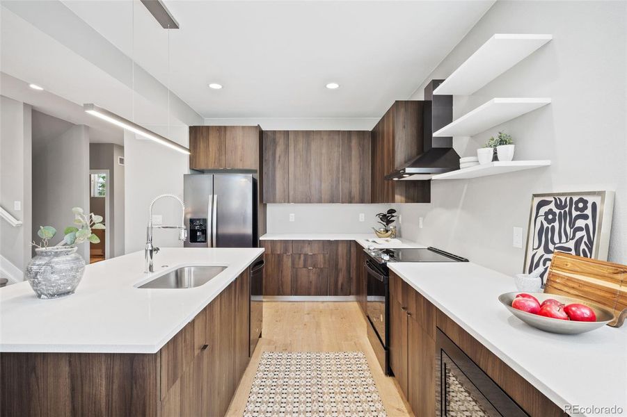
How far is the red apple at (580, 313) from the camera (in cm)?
97.2
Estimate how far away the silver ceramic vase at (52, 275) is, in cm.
129.0
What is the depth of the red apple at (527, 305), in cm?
107.0
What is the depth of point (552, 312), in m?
1.006
